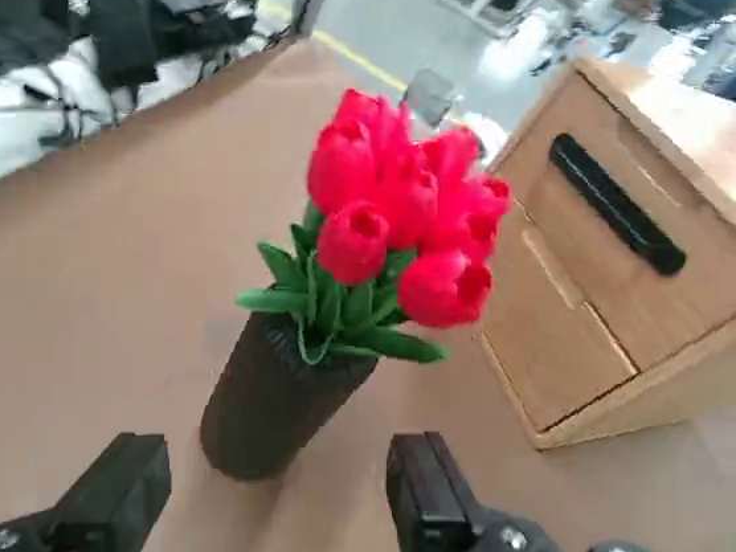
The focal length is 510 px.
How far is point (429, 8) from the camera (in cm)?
324.7
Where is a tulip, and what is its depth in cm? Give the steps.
Position in the image: (355, 232)
Endpoints: (353, 203), (353, 285)
Size in pixels = 285 - 203 = 82 px
True size: about 3.8 cm
Depth = focal length * true size / size in pixels = 510 * 3.8 / 82 = 23.6 cm
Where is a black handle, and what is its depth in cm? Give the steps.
Position in the image: (601, 192)
Endpoints: (553, 142), (677, 271)
Size in pixels = sqrt((677 - 553)^2 + (271 - 142)^2) = 179 px
True size: about 18.4 cm
Depth = focal length * true size / size in pixels = 510 * 18.4 / 179 = 52.4 cm
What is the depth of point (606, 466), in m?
0.64
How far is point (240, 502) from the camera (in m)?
0.45
